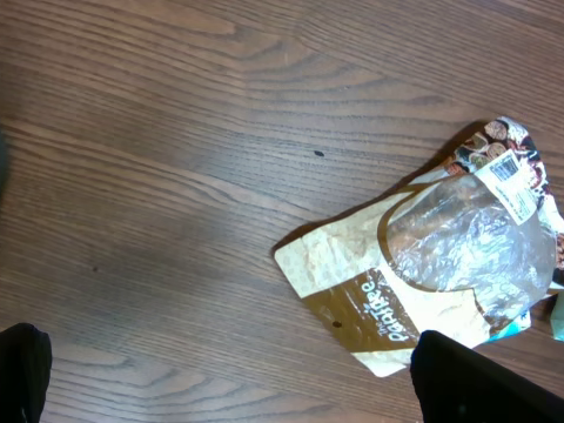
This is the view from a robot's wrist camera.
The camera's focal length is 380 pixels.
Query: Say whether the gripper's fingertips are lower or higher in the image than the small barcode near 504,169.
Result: lower
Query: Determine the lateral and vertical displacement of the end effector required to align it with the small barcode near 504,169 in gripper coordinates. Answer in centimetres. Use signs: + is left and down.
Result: [-20.8, 2.4]
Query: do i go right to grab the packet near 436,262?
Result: yes
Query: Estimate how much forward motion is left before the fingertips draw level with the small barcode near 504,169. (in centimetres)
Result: 20.0
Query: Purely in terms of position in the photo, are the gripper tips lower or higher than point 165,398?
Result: higher
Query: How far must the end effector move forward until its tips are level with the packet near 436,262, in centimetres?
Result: 16.5
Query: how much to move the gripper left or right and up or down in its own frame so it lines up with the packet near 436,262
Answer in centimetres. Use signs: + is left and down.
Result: [-15.4, 8.4]
